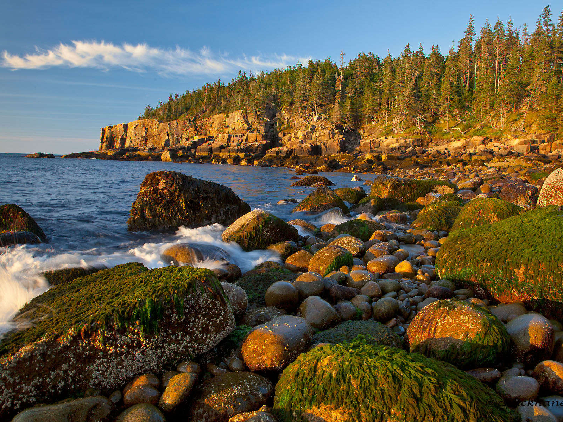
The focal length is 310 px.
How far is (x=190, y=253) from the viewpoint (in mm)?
6111

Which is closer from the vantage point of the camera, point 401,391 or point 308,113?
point 401,391

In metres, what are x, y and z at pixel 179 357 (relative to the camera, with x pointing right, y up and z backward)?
(-0.85, -1.22, -2.65)

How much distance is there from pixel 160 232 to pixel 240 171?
3133 cm

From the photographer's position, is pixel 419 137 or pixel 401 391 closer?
pixel 401 391

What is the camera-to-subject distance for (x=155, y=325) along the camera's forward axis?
8.69 feet

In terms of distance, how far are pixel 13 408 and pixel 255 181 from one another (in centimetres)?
2396

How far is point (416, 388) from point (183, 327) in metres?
1.85

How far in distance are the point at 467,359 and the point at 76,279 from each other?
428 cm

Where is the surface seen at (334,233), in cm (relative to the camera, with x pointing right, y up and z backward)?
(131, -55, -769)

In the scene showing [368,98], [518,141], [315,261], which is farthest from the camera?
[368,98]

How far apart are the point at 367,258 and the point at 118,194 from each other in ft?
50.8

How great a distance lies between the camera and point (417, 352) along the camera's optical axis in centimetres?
261

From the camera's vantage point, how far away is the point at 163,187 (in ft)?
30.0

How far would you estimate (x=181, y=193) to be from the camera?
30.0ft

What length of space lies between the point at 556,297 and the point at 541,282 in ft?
0.60

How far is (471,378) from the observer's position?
212 cm

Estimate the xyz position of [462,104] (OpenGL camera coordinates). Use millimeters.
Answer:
(33704, 19870, -56808)

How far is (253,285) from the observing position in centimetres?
464

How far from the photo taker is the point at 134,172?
37.8 meters

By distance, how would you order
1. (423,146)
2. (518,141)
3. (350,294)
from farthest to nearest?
(423,146), (518,141), (350,294)

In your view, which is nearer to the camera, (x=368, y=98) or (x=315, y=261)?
(x=315, y=261)

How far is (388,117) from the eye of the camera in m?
67.8
